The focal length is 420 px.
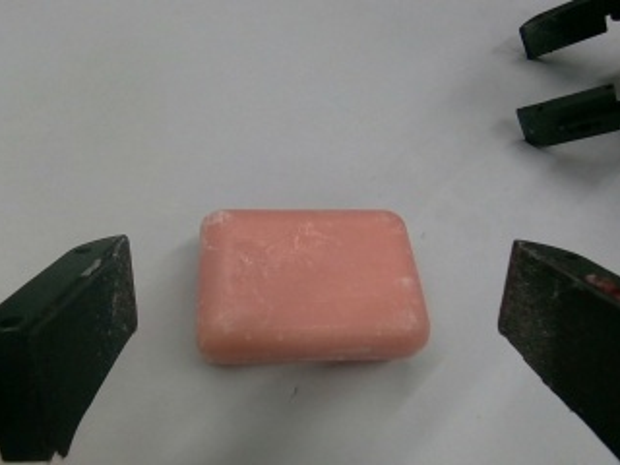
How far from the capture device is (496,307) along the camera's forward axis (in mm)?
178

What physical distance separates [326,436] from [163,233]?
10.0 centimetres

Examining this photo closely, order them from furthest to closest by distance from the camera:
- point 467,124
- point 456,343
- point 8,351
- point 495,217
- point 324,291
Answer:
point 467,124 → point 495,217 → point 456,343 → point 324,291 → point 8,351

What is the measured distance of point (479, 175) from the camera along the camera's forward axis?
0.216 metres

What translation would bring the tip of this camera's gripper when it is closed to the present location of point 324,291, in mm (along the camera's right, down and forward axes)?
(4, 12, 24)

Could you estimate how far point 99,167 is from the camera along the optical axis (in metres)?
0.185

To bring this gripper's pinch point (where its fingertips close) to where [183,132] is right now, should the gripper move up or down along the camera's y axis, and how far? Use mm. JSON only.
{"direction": "up", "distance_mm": 57}

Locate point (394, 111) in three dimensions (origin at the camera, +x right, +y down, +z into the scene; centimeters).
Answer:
(4.5, -6.6, 23.2)

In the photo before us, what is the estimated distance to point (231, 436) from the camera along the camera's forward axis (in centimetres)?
13.7

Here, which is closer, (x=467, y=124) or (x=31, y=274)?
(x=31, y=274)

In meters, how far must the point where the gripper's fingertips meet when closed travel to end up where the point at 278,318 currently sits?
0.027

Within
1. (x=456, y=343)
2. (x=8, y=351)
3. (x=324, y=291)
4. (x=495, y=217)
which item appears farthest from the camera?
(x=495, y=217)

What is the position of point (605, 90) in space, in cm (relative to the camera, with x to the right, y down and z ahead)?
(13.2, -6.4, 20.0)

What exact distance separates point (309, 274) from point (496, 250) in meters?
0.098

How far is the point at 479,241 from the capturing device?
0.194 m

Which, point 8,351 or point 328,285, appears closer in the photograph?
point 8,351

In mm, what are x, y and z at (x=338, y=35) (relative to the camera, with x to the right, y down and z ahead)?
(17, -122, 263)

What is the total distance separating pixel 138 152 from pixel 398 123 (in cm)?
13.4

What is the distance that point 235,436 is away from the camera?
13.7 centimetres

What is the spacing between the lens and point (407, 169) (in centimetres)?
21.1

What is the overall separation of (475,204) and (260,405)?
0.135 meters

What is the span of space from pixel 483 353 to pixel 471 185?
8.4 centimetres

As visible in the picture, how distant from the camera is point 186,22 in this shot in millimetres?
250

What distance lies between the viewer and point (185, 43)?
0.239 meters

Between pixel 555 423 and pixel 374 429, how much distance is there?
2.59 inches

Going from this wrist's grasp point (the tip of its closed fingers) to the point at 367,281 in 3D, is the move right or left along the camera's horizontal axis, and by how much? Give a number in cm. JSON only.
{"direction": "right", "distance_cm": 1.9}
